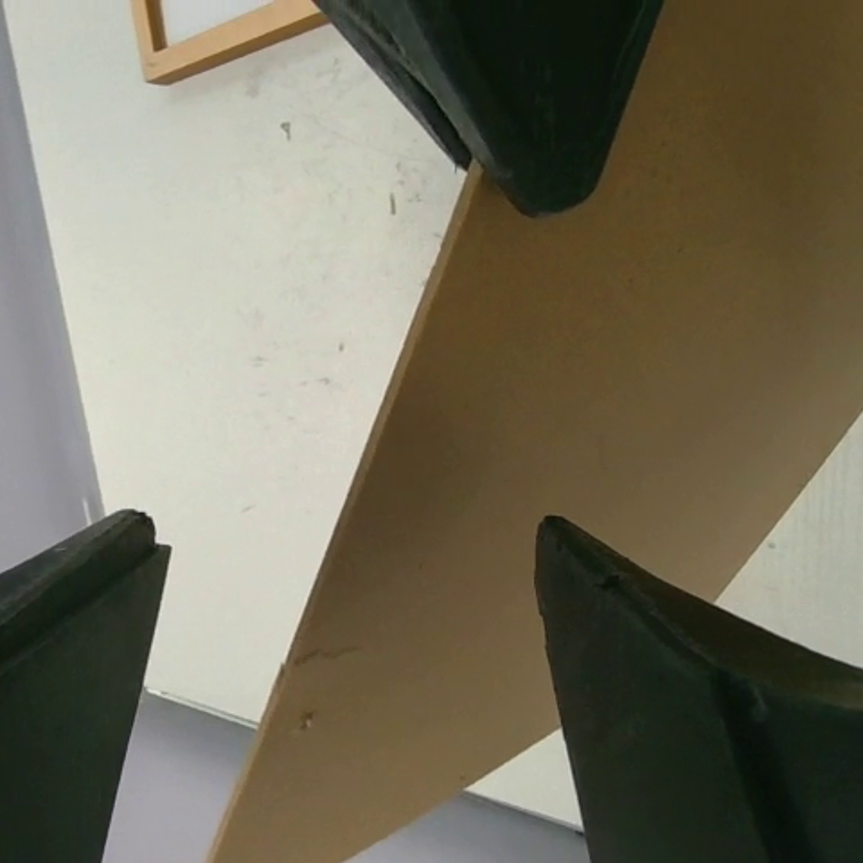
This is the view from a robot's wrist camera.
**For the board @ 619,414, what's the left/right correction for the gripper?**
right 6.1 cm

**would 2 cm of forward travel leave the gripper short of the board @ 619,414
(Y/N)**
Y

